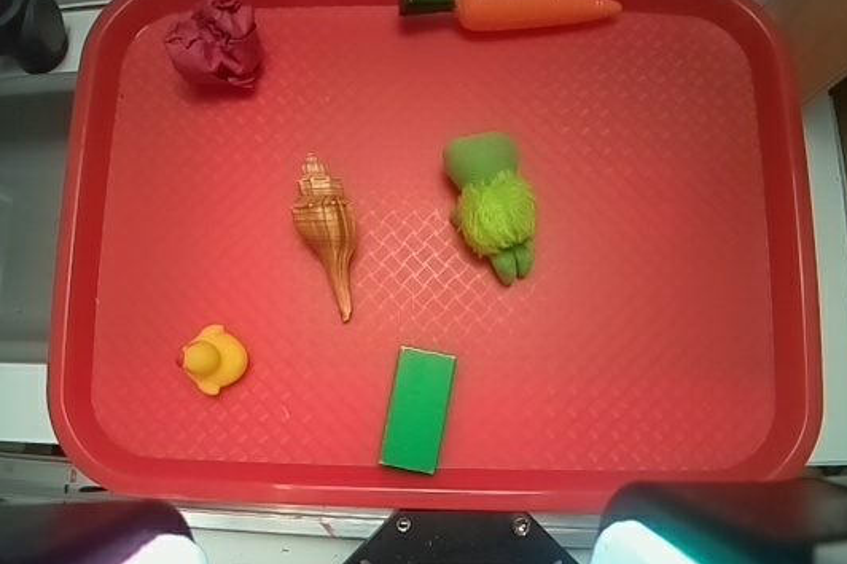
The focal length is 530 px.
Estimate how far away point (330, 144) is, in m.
0.30
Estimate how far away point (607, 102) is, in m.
0.30
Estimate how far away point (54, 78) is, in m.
0.33
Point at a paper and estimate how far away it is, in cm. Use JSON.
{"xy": [214, 42], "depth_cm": 27.8}
